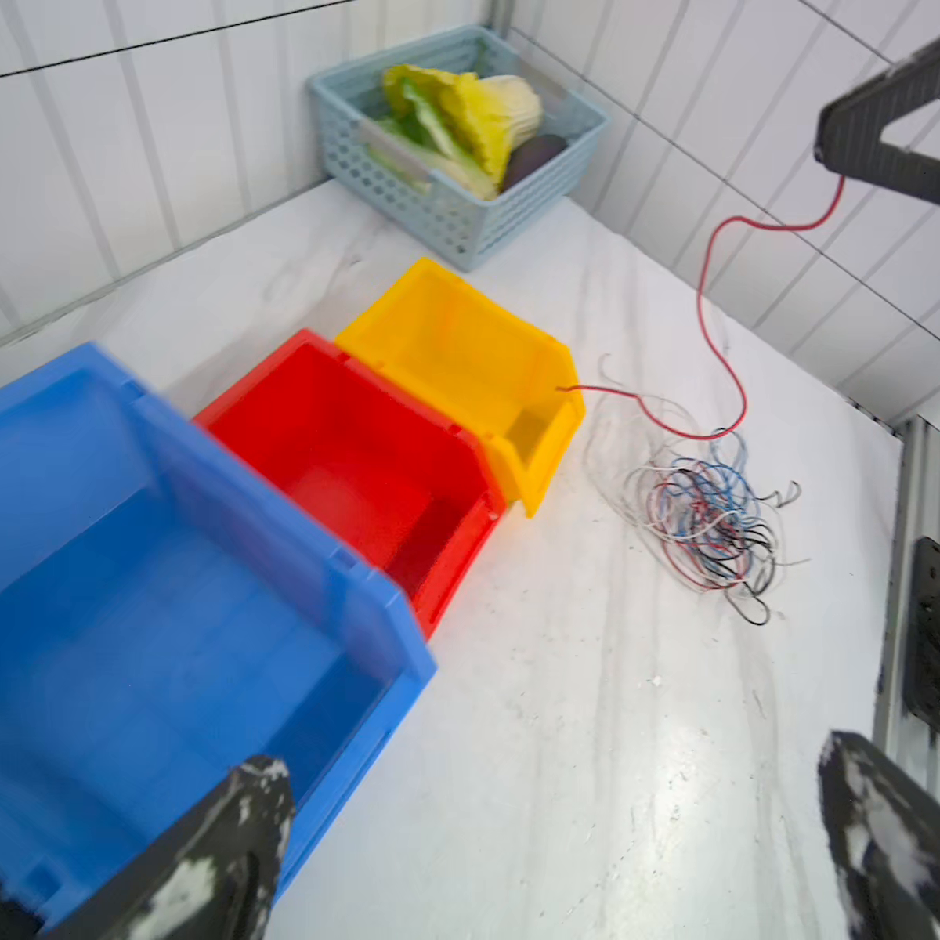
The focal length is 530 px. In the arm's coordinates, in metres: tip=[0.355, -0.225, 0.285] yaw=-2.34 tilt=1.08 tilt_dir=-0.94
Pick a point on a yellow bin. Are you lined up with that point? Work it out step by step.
Yellow bin: pixel (483, 366)
Spot straight below the gripper: (386, 824)
Error right in the image ~ 0.036 m
Error up in the image ~ 0.317 m
Image right, in the arm's axes = (cos(yaw), sin(yaw)) = (cos(-2.34), sin(-2.34)) = (-0.696, -0.718)
Image up, in the arm's axes = (-sin(yaw), cos(yaw)) = (0.718, -0.696)
Move = error right * image right + error up * image up = 0.036 * (-0.696, -0.718) + 0.317 * (0.718, -0.696) = (0.203, -0.246) m
Goal = tip + move = (0.355, -0.225) + (0.203, -0.246) = (0.558, -0.471) m
Distance to move = sqrt(0.203**2 + (-0.246)**2) = 0.319 m
Lined up (within 0.02 m)? 0.319 >= 0.02, so no
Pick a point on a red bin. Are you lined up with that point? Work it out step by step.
Red bin: pixel (363, 455)
Spot straight below the gripper: (386, 824)
Error right in the image ~ -0.049 m
Error up in the image ~ 0.224 m
Image right, in the arm's axes = (cos(yaw), sin(yaw)) = (cos(-2.34), sin(-2.34)) = (-0.696, -0.718)
Image up, in the arm's axes = (-sin(yaw), cos(yaw)) = (0.718, -0.696)
Move = error right * image right + error up * image up = -0.049 * (-0.696, -0.718) + 0.224 * (0.718, -0.696) = (0.195, -0.121) m
Goal = tip + move = (0.355, -0.225) + (0.195, -0.121) = (0.550, -0.346) m
Distance to move = sqrt(0.195**2 + (-0.121)**2) = 0.229 m
Lined up (within 0.02 m)? 0.229 >= 0.02, so no
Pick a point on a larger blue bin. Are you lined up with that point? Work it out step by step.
Larger blue bin: pixel (70, 618)
Spot straight below the gripper: (386, 824)
Error right in the image ~ -0.190 m
Error up in the image ~ 0.091 m
Image right, in the arm's axes = (cos(yaw), sin(yaw)) = (cos(-2.34), sin(-2.34)) = (-0.696, -0.718)
Image up, in the arm's axes = (-sin(yaw), cos(yaw)) = (0.718, -0.696)
Move = error right * image right + error up * image up = -0.190 * (-0.696, -0.718) + 0.091 * (0.718, -0.696) = (0.198, 0.073) m
Goal = tip + move = (0.355, -0.225) + (0.198, 0.073) = (0.553, -0.152) m
Distance to move = sqrt(0.198**2 + 0.073**2) = 0.211 m
Lined up (within 0.02 m)? 0.211 >= 0.02, so no
